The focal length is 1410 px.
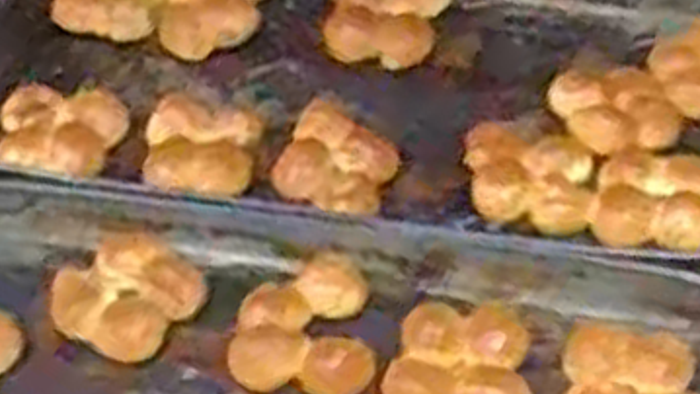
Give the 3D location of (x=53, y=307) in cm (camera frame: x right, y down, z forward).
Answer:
(-26.5, 9.9, 127.1)

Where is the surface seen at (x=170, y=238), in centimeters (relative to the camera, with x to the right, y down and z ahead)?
(-16.5, 3.9, 130.2)

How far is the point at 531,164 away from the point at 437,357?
0.783 ft

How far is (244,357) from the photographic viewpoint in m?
1.204

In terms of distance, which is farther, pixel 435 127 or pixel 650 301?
pixel 435 127

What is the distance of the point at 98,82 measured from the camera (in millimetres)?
1471

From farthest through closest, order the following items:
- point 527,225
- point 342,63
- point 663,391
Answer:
point 342,63, point 527,225, point 663,391

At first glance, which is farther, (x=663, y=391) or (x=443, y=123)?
(x=443, y=123)

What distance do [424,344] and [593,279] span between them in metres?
0.169

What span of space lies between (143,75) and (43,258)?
24.7cm

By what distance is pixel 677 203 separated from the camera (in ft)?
4.288

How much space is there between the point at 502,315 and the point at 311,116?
0.982ft

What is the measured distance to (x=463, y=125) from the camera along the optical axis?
137.3 cm

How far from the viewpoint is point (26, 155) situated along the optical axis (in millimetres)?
1385

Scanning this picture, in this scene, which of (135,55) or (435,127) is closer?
(435,127)

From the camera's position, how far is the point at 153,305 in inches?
50.12

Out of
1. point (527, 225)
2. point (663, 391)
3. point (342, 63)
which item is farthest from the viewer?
point (342, 63)

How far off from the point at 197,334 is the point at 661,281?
41.7 centimetres

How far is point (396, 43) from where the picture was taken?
145.0cm

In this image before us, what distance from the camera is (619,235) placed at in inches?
50.89

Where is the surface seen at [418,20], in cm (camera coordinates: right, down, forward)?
(7.1, -18.4, 147.1)

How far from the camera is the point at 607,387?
1.185 metres

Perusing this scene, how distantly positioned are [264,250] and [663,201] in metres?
0.374
